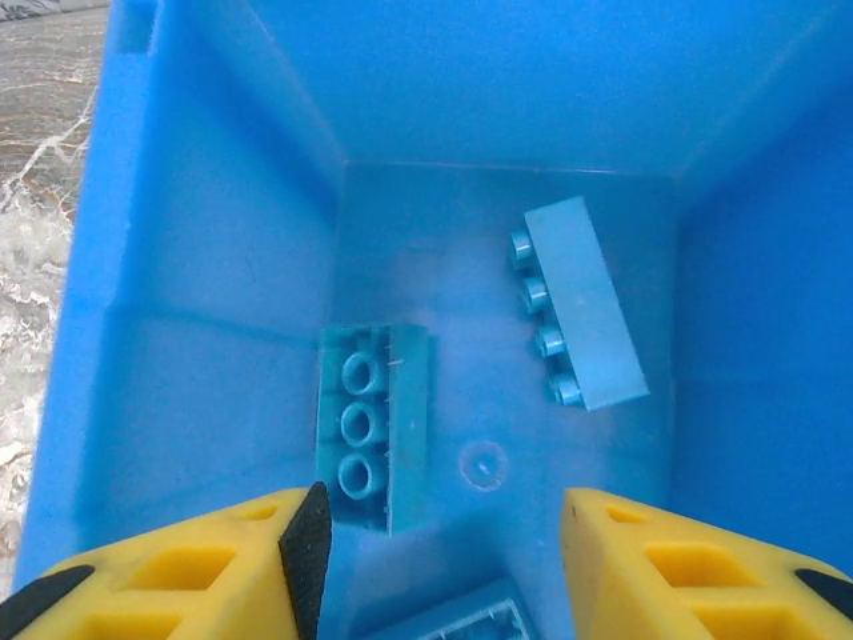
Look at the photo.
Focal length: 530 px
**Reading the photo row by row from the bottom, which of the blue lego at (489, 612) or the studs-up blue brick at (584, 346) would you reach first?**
The blue lego

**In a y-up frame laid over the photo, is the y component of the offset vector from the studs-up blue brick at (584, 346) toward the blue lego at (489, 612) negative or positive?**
Negative

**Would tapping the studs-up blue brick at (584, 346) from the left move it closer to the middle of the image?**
No

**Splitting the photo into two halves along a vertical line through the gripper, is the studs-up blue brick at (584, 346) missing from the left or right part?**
Left

